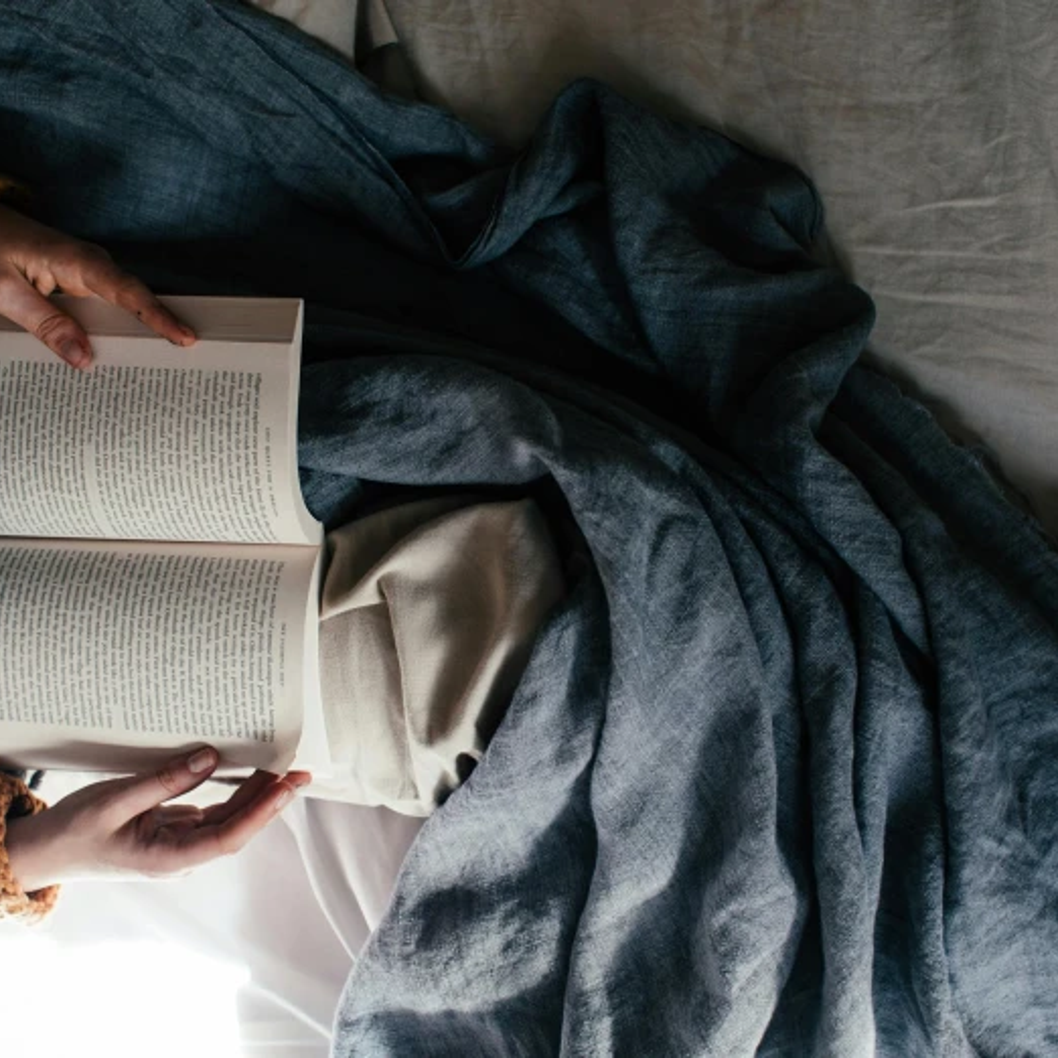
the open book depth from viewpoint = 843 mm
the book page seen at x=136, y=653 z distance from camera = 820 mm
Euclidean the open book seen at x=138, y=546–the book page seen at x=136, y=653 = 62 mm
